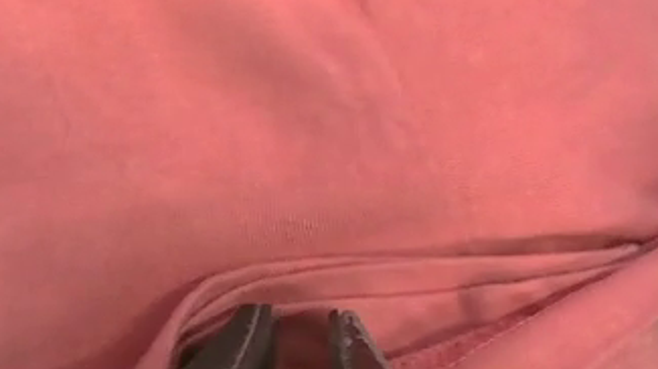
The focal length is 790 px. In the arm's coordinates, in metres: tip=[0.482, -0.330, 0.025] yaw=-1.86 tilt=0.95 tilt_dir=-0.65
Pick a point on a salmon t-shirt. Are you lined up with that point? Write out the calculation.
Salmon t-shirt: pixel (379, 9)
Going straight down, the gripper lands at: (292, 321)
Gap right in the picture ≈ 0.020 m
Gap up in the picture ≈ 0.062 m
Picture right, in the arm's axes = (cos(yaw), sin(yaw)) = (cos(-1.86), sin(-1.86)) = (-0.285, -0.958)
Picture up, in the arm's axes = (-sin(yaw), cos(yaw)) = (0.958, -0.285)
Move = gap right × picture right + gap up × picture up = 0.020 × (-0.285, -0.958) + 0.062 × (0.958, -0.285) = (0.054, -0.037) m
Goal = tip + move = (0.482, -0.330) + (0.054, -0.037) = (0.536, -0.367) m
Length of the move = √(0.054² + (-0.037)²) = 0.065 m
Lined up (within 0.02 m)? 0.065 ≥ 0.02, so no
